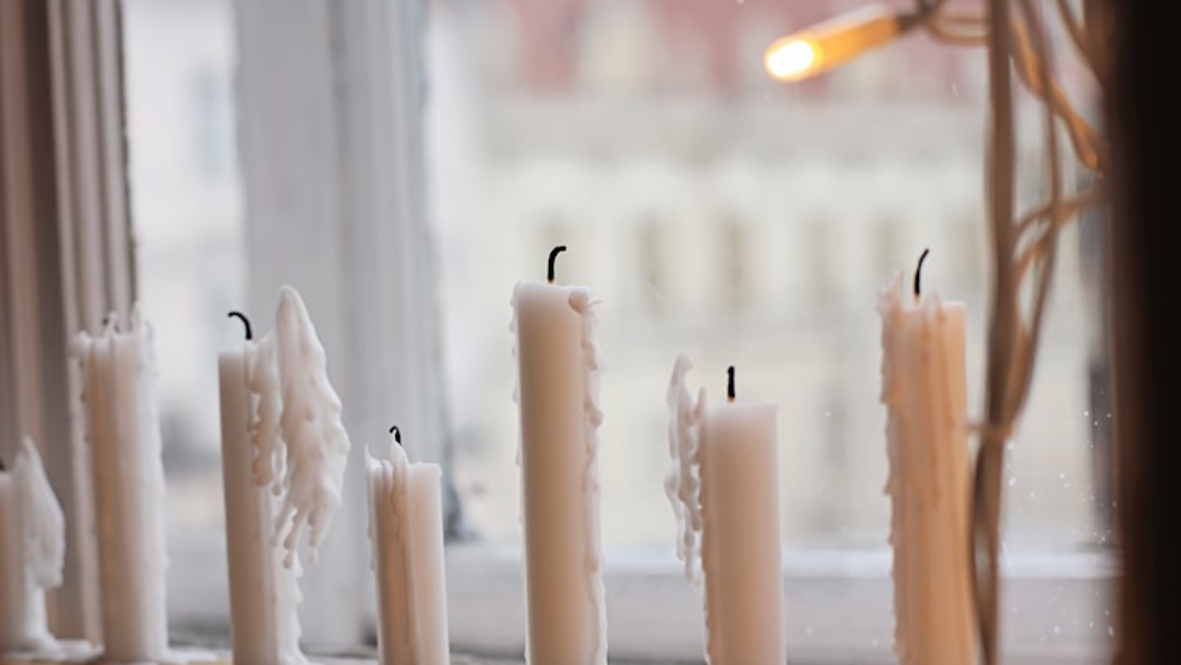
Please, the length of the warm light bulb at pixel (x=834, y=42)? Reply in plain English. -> In real life, the warm light bulb at pixel (x=834, y=42) is about 35 mm long.
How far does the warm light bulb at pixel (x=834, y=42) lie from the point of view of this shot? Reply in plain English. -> By my estimate, the warm light bulb at pixel (x=834, y=42) is 557 mm from the camera.
